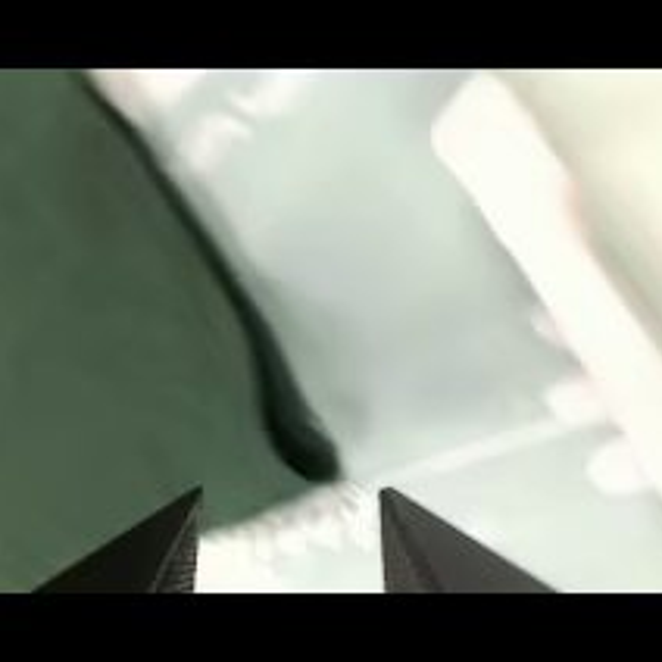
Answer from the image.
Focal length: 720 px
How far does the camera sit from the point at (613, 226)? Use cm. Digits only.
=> 17
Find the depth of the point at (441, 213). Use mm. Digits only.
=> 192
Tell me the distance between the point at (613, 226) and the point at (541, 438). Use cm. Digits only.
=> 6
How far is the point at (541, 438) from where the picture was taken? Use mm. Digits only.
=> 196
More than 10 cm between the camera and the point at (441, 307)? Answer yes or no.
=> Yes
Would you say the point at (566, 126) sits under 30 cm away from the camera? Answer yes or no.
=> Yes
